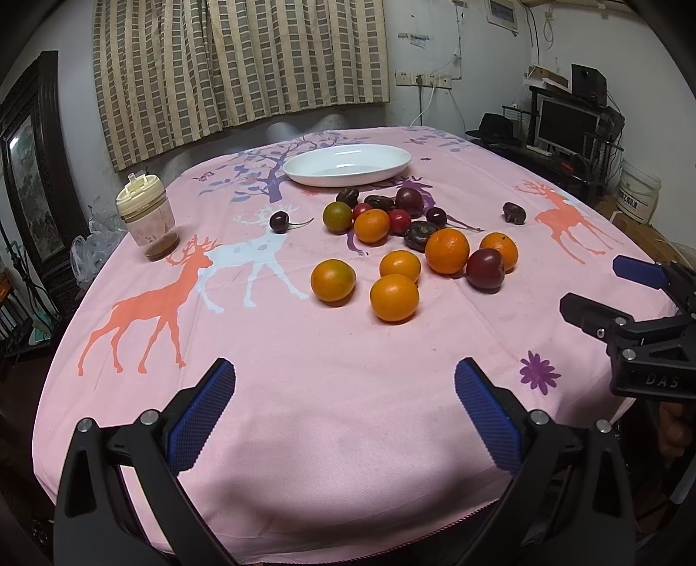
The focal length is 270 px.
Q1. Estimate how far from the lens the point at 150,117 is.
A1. ~81.5 centimeters

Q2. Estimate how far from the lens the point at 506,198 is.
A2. ~37.6 centimeters

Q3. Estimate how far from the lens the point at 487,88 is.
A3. ~108.5 centimeters

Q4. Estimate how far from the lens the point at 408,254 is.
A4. ~23.5 centimeters

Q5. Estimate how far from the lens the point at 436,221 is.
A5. ~30.8 centimeters

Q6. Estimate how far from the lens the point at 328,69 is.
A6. ~93.4 centimeters

